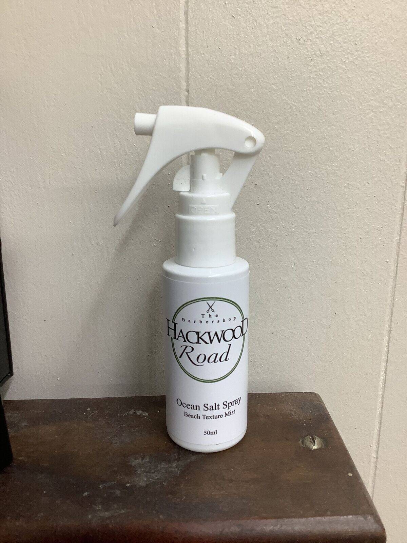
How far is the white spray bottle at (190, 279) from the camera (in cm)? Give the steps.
Endpoints: (195, 106), (173, 442)
Real size: about 13.7 cm
Size in the image = sqrt((195 - 173)^2 + (442 - 106)^2) = 337 px
Focal length: about 490 px
Distance = focal length * real size / size in the image = 490 * 13.7 / 337 = 19.9 cm
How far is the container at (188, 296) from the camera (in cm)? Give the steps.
Endpoints: (193, 106), (174, 443)
Real size: about 13.8 cm
Size in the image = sqrt((193 - 174)^2 + (443 - 106)^2) = 338 px
Distance = focal length * real size / size in the image = 490 * 13.8 / 338 = 20.0 cm
